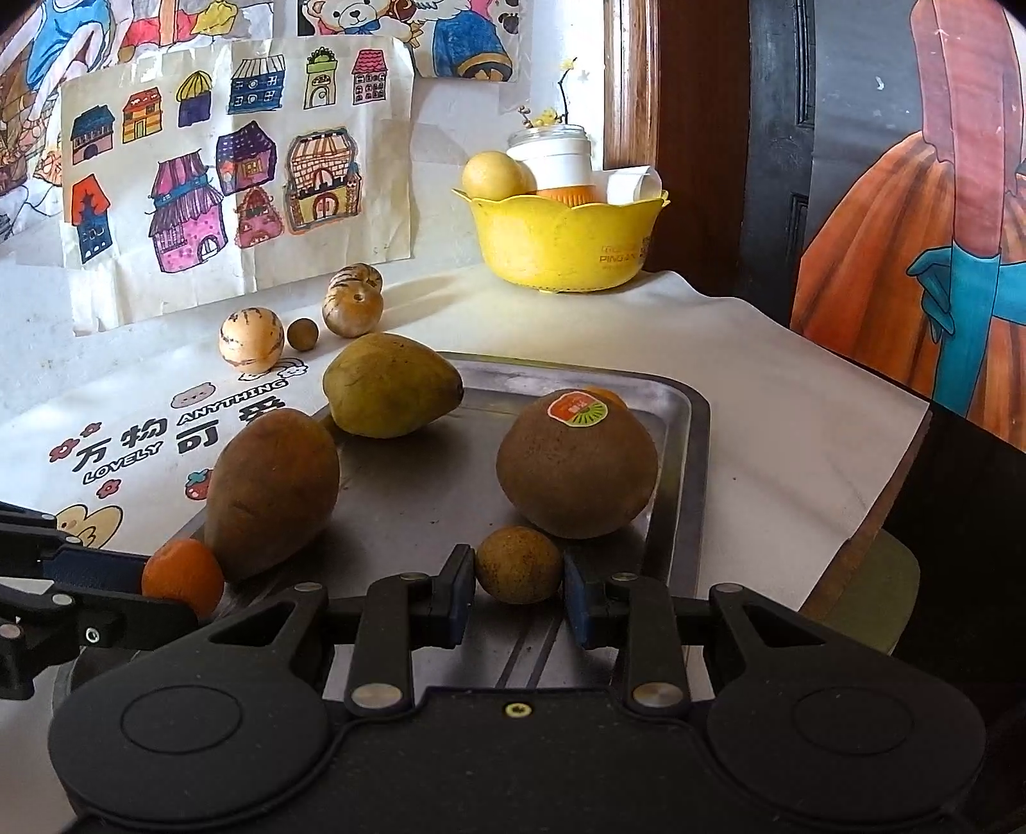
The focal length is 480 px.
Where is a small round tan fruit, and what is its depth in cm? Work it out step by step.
Location: (518, 566)
Opposite edges: (518, 526), (518, 604)
Apparent span = 604 - 526 = 78 px
True span ≈ 2.4 cm
Distance = focal length * true span / apparent span = 480 * 2.4 / 78 = 14.8 cm
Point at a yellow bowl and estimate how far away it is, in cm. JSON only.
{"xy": [536, 241], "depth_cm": 39.4}
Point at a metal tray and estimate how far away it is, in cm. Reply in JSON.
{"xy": [422, 493], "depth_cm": 21.3}
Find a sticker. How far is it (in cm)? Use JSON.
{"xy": [578, 409], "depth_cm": 17.0}
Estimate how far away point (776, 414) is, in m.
0.270
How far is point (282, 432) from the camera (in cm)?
16.6
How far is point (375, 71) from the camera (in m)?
0.356
